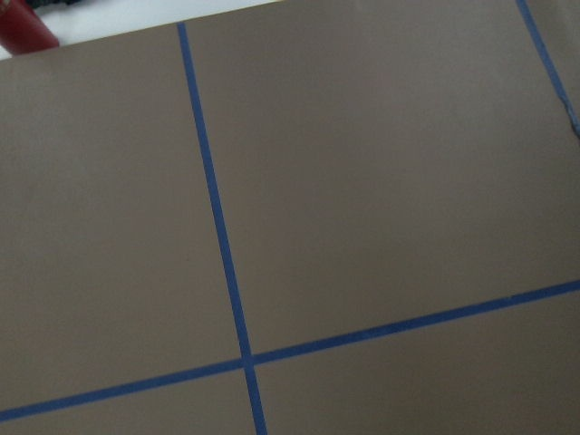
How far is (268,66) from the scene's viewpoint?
465 millimetres

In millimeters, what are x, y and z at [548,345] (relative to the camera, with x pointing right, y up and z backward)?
(246, -120, -401)

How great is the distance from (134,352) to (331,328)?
0.19m

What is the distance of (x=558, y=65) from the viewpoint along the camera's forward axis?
46.3cm

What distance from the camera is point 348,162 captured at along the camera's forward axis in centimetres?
44.2

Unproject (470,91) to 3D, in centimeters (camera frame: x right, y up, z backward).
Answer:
(19.6, 14.0, -45.7)

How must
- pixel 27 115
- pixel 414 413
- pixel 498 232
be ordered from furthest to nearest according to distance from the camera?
pixel 27 115, pixel 498 232, pixel 414 413

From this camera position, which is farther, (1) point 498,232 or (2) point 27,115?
(2) point 27,115

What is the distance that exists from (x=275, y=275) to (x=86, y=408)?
21.7 cm

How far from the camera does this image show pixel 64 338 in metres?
0.41

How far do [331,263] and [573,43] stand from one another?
370mm

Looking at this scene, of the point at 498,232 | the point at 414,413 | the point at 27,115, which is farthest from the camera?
the point at 27,115

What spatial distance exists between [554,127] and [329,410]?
37.4cm

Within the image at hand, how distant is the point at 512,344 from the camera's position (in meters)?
0.40

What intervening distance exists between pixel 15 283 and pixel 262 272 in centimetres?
24.7

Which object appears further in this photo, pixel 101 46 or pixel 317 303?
pixel 101 46

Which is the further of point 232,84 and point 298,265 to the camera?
point 232,84

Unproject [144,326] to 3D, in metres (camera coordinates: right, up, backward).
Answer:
(-0.142, -0.104, -0.410)

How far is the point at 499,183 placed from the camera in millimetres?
435

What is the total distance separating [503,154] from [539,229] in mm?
85

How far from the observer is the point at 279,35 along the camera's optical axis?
1.553 ft

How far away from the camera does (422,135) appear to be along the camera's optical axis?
44.7 centimetres

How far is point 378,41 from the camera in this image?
47.2cm
